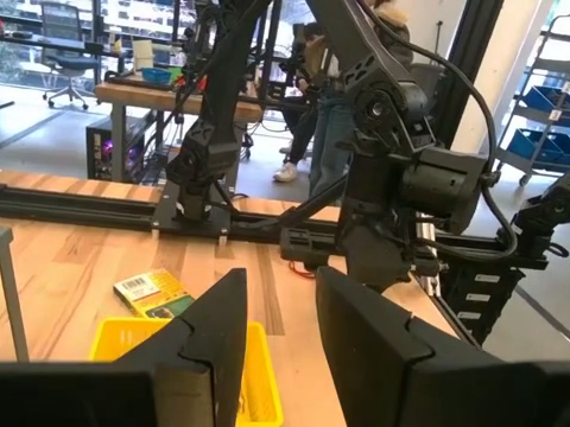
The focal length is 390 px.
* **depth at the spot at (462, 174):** 0.38 m
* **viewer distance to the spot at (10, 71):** 3.98 m
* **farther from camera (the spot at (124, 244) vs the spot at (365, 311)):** The spot at (124, 244)
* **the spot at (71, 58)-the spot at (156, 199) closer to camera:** The spot at (156, 199)
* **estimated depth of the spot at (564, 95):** 3.91 m
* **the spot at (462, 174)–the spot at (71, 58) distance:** 4.43 m
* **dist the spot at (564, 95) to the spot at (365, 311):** 4.80 m
